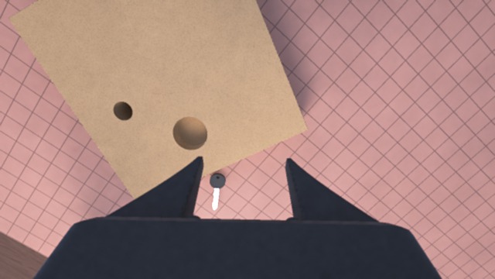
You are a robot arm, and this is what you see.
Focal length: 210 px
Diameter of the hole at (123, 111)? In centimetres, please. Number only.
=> 1.9
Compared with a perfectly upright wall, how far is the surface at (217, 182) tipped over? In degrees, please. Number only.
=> 89
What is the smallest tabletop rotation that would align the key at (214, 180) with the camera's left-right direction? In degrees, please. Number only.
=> 89
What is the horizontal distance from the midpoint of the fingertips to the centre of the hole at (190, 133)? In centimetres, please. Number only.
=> 5.7
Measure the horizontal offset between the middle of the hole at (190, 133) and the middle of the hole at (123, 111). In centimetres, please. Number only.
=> 6.9
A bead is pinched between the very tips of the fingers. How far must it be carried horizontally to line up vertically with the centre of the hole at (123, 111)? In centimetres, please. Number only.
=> 12.3
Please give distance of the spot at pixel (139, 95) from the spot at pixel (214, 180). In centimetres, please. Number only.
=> 13.0
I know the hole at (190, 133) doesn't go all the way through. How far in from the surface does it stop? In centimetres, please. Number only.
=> 1.7
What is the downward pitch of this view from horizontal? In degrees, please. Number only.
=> 74
